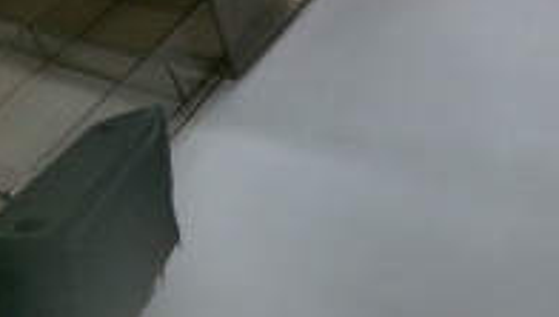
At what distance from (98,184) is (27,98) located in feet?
0.599

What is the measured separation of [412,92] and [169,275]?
0.094 meters

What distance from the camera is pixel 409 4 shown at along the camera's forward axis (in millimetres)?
233

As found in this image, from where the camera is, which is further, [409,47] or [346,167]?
[409,47]

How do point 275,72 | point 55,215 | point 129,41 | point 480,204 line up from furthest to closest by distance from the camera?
1. point 129,41
2. point 275,72
3. point 480,204
4. point 55,215

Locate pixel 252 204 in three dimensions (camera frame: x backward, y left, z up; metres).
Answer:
(-0.186, 0.007, -0.013)

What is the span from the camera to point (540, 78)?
0.633ft

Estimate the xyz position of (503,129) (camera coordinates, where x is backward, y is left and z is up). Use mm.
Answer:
(-183, -68, 9)

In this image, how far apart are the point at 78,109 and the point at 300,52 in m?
0.084

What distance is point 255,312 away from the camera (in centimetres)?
16.3

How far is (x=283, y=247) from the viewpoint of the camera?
173 millimetres

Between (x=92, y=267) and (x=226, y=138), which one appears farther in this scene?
(x=226, y=138)

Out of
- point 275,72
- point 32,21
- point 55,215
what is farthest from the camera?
point 32,21

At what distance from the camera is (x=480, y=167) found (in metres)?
0.176

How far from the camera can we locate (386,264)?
0.162 meters

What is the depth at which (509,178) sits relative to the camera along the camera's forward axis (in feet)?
0.561

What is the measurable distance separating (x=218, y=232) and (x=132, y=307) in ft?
0.308

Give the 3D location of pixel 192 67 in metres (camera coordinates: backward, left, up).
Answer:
(-0.216, 0.029, 0.032)

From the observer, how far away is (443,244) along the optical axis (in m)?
0.162

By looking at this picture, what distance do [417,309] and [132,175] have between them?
0.093 m

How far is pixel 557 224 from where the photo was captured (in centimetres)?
15.8

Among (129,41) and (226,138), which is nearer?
(226,138)

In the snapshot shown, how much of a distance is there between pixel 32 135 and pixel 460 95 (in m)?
0.150
